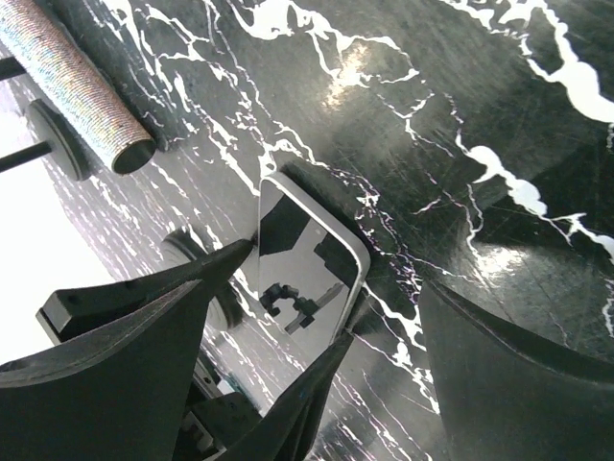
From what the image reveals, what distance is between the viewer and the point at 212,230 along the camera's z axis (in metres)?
0.334

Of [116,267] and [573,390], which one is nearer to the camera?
[573,390]

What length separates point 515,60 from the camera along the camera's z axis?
4.14 inches

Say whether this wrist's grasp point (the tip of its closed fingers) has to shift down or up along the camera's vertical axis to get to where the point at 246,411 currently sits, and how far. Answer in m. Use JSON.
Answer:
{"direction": "down", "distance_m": 0.092}

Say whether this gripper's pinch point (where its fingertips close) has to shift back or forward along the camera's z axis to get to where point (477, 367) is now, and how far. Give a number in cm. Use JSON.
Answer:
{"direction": "back", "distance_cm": 5.3}

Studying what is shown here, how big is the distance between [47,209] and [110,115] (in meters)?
0.808

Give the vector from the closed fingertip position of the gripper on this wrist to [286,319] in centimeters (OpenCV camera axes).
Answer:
(-1.8, 4.5, 16.4)

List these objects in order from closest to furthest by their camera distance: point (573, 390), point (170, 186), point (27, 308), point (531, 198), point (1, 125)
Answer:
point (573, 390), point (531, 198), point (170, 186), point (1, 125), point (27, 308)

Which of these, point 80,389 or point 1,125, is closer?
point 80,389

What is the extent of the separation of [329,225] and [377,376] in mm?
116

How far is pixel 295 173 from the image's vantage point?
20.5cm

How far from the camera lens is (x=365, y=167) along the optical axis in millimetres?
167

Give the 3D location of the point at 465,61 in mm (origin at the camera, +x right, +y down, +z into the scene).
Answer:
(44, -47, 115)

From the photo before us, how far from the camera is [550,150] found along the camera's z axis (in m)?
0.111

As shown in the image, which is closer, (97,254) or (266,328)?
(266,328)

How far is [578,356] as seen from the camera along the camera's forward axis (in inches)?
3.19

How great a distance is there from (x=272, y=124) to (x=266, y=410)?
452 mm

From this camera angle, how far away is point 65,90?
302 mm

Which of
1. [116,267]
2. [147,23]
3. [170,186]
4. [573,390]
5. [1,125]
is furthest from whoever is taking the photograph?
[116,267]

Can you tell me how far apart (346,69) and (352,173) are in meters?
0.043

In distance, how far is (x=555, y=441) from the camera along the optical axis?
6.5 cm

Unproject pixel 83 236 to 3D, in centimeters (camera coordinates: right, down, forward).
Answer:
(-52.4, 1.5, 98.3)

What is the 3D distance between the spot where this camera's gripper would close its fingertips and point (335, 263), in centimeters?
7.0

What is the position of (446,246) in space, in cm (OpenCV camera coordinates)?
(5.3, 0.6, 15.7)

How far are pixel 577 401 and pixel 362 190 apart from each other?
0.125 metres

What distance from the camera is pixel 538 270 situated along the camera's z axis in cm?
13.3
